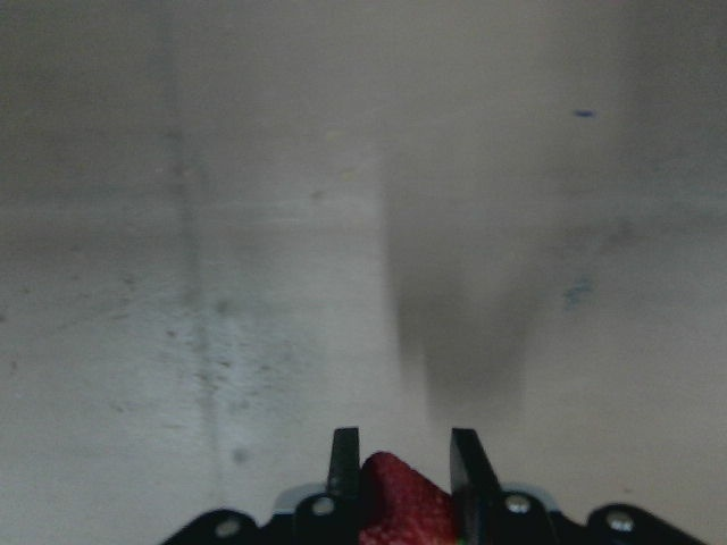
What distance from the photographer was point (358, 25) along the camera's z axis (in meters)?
0.164

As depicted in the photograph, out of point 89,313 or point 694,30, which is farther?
point 89,313

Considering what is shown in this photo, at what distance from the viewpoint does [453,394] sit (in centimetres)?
19.2

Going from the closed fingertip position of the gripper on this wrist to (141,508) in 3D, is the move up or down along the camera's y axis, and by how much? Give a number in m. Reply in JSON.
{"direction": "down", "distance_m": 0.034}

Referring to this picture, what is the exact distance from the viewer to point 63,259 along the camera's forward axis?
18.4 centimetres

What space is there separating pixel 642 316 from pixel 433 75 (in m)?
0.109

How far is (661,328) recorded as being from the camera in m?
0.185

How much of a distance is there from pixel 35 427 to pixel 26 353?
3.0cm

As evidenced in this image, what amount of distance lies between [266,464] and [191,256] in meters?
0.084

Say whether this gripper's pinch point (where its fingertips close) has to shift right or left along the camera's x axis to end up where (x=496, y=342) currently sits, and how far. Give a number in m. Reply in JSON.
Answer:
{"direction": "right", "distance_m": 0.035}

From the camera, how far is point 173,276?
0.184 metres

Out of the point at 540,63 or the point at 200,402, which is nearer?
the point at 540,63

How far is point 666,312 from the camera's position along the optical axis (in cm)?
18.3

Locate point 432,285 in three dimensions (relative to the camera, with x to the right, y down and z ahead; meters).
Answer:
(0.023, 0.004, 0.183)

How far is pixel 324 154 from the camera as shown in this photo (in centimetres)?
17.4

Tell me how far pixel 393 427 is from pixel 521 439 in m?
0.048

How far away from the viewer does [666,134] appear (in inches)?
6.68

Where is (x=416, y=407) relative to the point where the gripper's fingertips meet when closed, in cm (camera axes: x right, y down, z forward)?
(0.7, -0.9, 3.3)

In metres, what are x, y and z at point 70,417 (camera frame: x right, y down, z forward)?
(-0.110, 0.054, 0.197)

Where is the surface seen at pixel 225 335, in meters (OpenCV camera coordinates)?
(-0.050, 0.022, 0.188)

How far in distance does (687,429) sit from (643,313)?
0.050 meters

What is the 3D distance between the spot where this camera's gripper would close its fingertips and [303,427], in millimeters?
50

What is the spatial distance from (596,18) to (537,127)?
3.6cm

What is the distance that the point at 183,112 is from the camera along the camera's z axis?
0.563 feet
